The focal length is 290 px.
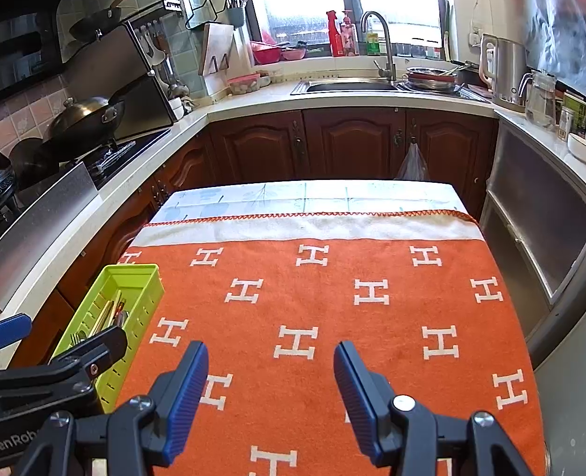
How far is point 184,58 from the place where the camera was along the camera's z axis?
0.980 m

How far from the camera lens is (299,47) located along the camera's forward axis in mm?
1264

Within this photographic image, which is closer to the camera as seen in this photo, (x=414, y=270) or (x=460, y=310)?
(x=460, y=310)

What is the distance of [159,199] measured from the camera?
2.397ft

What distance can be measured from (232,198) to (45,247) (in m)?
0.407

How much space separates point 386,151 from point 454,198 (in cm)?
52.1

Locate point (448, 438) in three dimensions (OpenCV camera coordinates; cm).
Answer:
(4.8, 5.7, 6.1)

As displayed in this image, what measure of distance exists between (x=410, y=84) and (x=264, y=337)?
1.175 meters

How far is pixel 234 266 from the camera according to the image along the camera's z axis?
43.4 centimetres

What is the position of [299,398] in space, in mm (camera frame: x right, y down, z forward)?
(9, 164, 263)

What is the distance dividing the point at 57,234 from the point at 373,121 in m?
0.982

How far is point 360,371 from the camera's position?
9.4 centimetres

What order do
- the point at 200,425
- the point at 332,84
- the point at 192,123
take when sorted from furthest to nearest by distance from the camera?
the point at 332,84 > the point at 192,123 > the point at 200,425

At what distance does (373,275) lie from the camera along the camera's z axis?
388mm

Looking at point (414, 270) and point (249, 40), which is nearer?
point (414, 270)

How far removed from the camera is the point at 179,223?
0.556 m

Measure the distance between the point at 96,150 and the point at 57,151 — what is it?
0.178 metres

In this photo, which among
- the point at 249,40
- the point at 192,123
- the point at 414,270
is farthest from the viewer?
the point at 249,40

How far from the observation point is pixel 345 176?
3.541 ft

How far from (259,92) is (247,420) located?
4.078 ft

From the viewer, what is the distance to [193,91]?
108.3cm

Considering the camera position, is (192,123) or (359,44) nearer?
(192,123)

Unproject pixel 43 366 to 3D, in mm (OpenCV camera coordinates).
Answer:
(-101, 49, 74)
